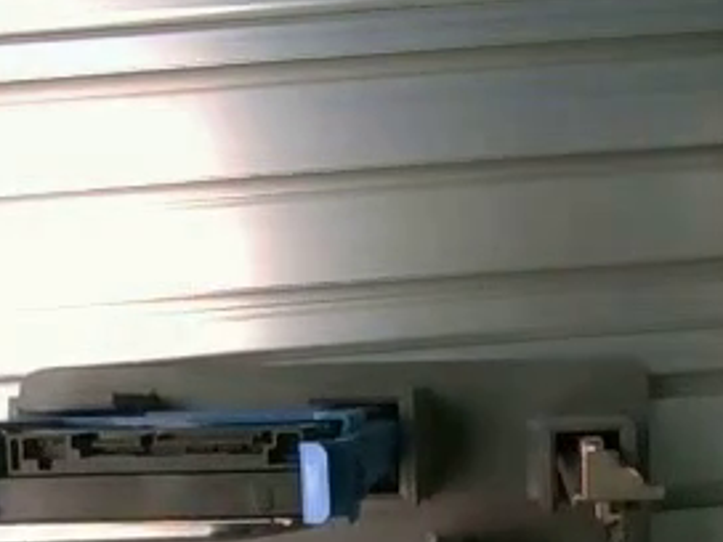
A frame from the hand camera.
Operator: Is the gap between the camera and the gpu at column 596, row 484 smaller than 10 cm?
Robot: no
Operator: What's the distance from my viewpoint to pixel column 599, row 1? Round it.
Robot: around 37 cm
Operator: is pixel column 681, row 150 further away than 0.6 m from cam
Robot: no
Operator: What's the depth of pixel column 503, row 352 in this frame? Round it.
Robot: around 37 cm
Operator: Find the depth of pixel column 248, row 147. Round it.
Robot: around 39 cm
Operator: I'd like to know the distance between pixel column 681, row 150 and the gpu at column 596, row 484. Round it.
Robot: around 17 cm
